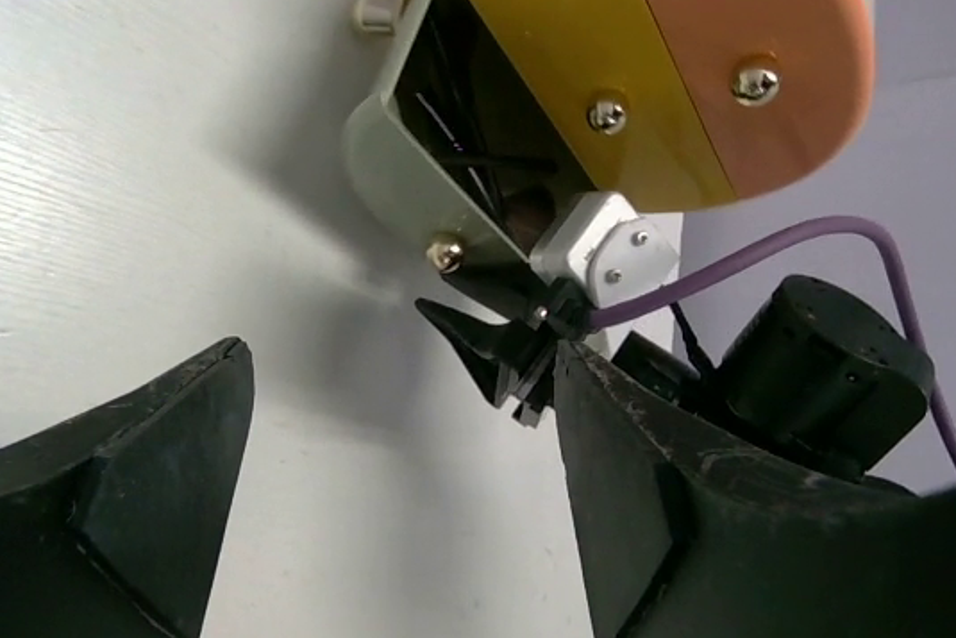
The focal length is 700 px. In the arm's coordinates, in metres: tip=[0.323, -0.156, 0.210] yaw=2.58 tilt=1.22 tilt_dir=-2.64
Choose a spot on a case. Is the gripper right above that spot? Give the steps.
Case: pixel (744, 20)
Where the gripper would land: (5, 344)
Gap right in the picture ≈ 0.205 m
Gap up in the picture ≈ 0.143 m
Picture right, in the arm's axes = (cos(yaw), sin(yaw)) = (cos(2.58), sin(2.58)) = (-0.846, 0.533)
Picture up, in the arm's axes = (-sin(yaw), cos(yaw)) = (-0.533, -0.846)
Move = gap right × picture right + gap up × picture up = 0.205 × (-0.846, 0.533) + 0.143 × (-0.533, -0.846) = (-0.250, -0.012) m
Target = tip + move = (0.323, -0.156) + (-0.250, -0.012) = (0.073, -0.168) m
Length of the move = √((-0.250)² + (-0.012)²) = 0.250 m
Lined up (within 0.02 m)? 0.250 ≥ 0.02, so no
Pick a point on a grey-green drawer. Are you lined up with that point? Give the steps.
Grey-green drawer: pixel (388, 154)
Where the gripper would land: (5, 344)
Gap right in the picture ≈ 0.122 m
Gap up in the picture ≈ 0.086 m
Picture right, in the arm's axes = (cos(yaw), sin(yaw)) = (cos(2.58), sin(2.58)) = (-0.846, 0.533)
Picture up, in the arm's axes = (-sin(yaw), cos(yaw)) = (-0.533, -0.846)
Move = gap right × picture right + gap up × picture up = 0.122 × (-0.846, 0.533) + 0.086 × (-0.533, -0.846) = (-0.149, -0.008) m
Target = tip + move = (0.323, -0.156) + (-0.149, -0.008) = (0.174, -0.164) m
Length of the move = √((-0.149)² + (-0.008)²) = 0.149 m
Lined up (within 0.02 m)? 0.149 ≥ 0.02, so no
